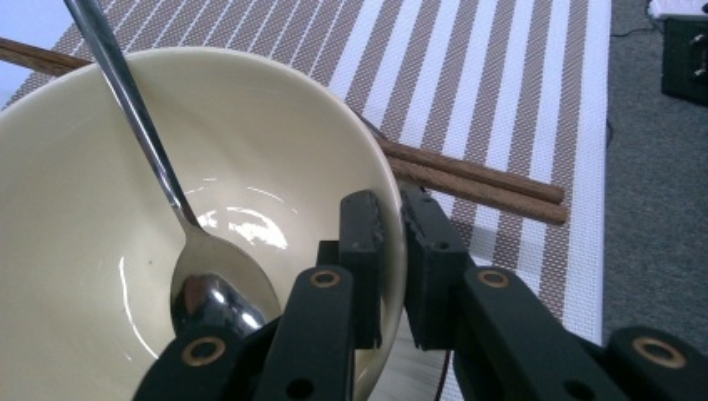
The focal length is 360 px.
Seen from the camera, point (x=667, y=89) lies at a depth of 41.0 in.
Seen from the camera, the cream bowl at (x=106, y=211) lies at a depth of 4.9 in.
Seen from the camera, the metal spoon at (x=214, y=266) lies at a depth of 5.3 in.
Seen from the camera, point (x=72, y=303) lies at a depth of 4.5 in.
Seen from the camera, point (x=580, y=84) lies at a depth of 8.1 in.
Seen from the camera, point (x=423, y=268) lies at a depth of 3.0 in.
